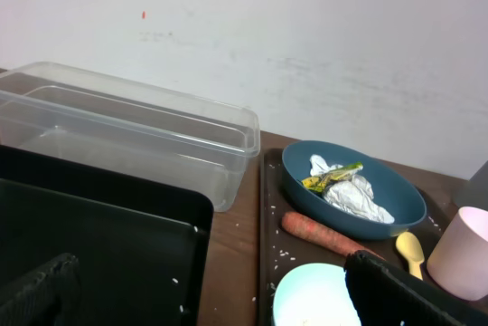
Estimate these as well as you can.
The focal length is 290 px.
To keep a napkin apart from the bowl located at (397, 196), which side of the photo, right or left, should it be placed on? left
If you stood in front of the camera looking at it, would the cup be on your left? yes
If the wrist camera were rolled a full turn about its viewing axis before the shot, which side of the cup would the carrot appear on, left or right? left
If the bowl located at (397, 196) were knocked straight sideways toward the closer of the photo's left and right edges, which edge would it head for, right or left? right
